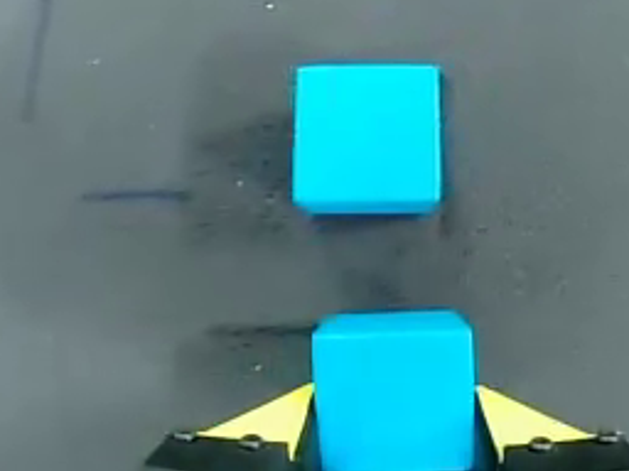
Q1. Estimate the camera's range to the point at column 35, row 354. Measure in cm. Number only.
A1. 14.5

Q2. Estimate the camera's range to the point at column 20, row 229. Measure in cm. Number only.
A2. 14.8

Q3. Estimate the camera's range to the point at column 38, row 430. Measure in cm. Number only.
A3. 14.5

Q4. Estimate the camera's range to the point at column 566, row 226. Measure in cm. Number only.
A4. 12.6

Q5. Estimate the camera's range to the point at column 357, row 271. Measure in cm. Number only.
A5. 13.3

